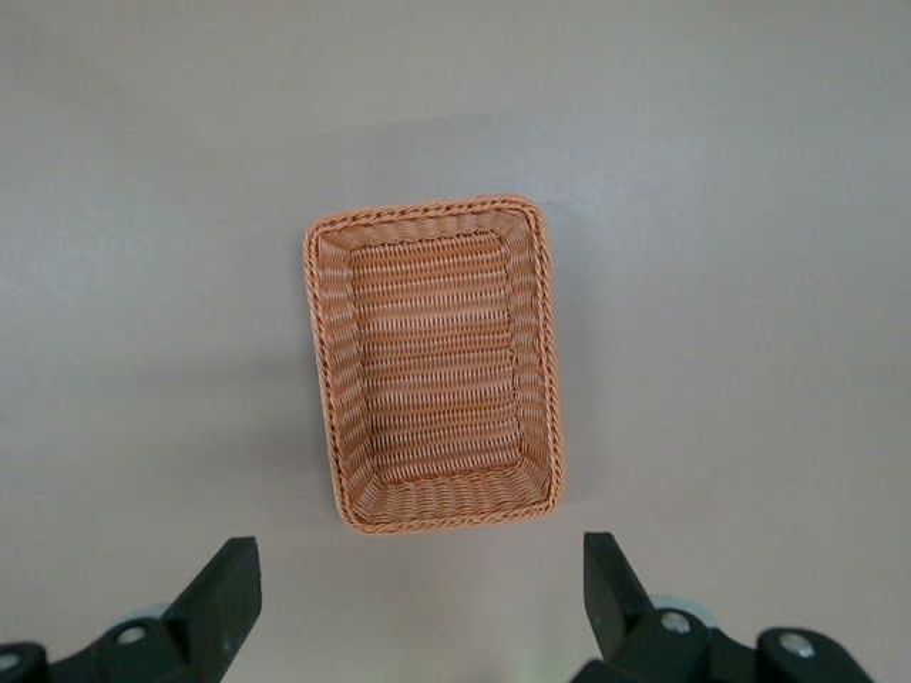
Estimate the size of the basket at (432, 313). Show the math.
Actual size: about 33.8 cm
Opposite edges: (420, 204), (456, 526)
Size in pixels = sqrt((456 - 420)^2 + (526 - 204)^2) = 324 px
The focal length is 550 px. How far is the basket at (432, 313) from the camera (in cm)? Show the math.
Depth = focal length * actual size / size in pixels = 550 * 33.8 / 324 = 57.4 cm
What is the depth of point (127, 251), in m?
0.610
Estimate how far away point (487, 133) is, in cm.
59.1
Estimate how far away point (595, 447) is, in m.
0.638
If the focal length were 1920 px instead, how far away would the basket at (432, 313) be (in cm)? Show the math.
Depth = focal length * actual size / size in pixels = 1920 * 33.8 / 324 = 200.3 cm
